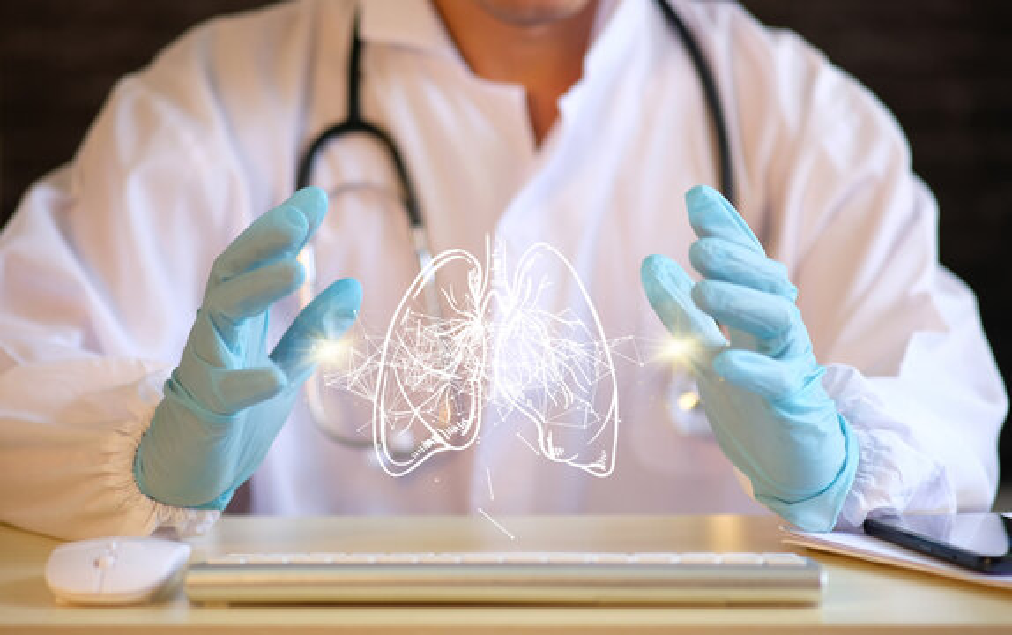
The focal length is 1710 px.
What's the z-distance of the blue latex glove at pixel <757, 367> from the camera?
About 0.820 m
Length of the white keyboard?
About 0.282 m
Guess how far the white mouse at pixel <115, 570> is from the lens.
About 0.776 m
